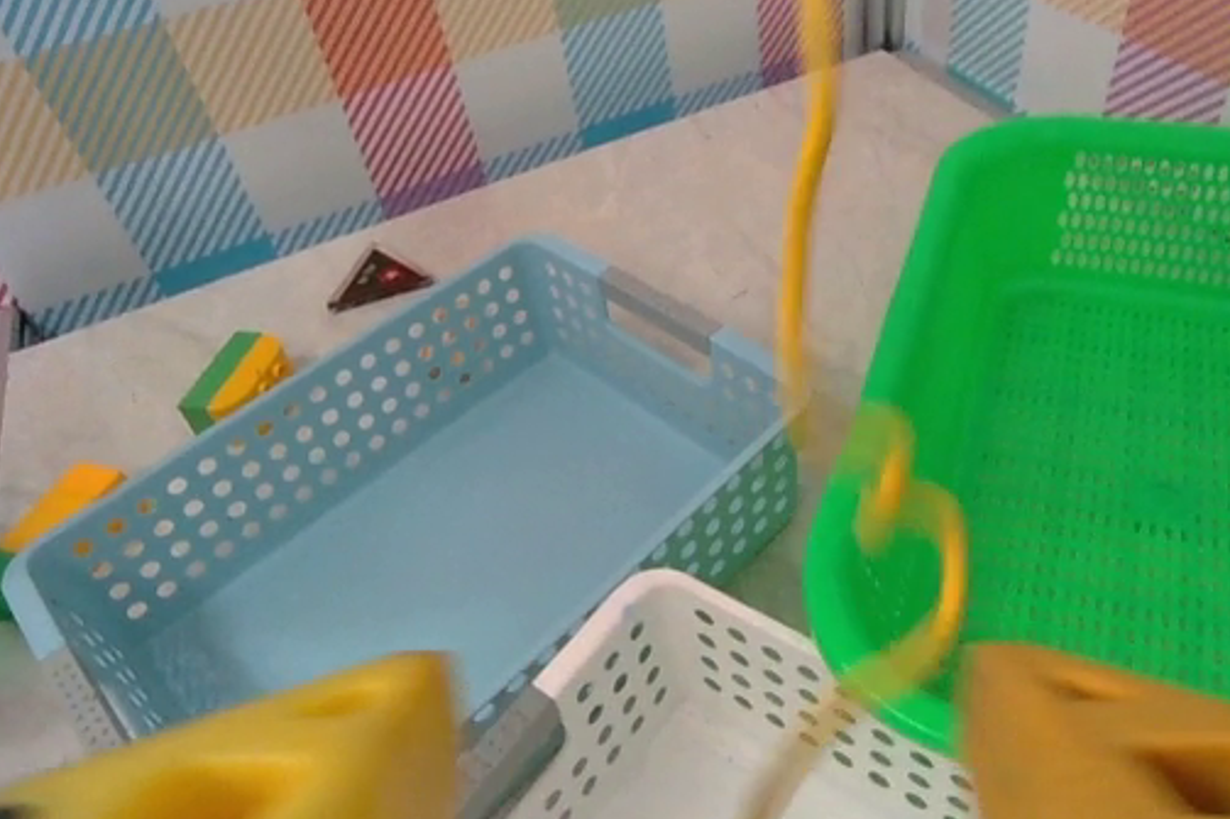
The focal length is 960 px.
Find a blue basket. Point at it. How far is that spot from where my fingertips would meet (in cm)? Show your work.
Where the fingertips would meet: pixel (708, 703), depth ≈ 9.3 cm
Blue basket: pixel (456, 482), depth ≈ 51.1 cm
Ahead = object depth - fingertip depth = 51.1 - 9.3 = 41.8 cm
Right of the fingertips ≈ -12.7 cm
Down from the fingertips ≈ 4.1 cm
Straight-line distance = √(ahead² + right² + down²) = √(41.8² + (-12.7)² + 4.1²) = 43.9 cm
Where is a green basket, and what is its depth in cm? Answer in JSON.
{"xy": [1179, 355], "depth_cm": 51.9}
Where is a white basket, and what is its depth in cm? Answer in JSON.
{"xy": [681, 685], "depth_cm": 39.4}
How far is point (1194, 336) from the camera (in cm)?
52.9
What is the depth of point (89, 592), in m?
0.423
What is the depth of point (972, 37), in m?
0.783
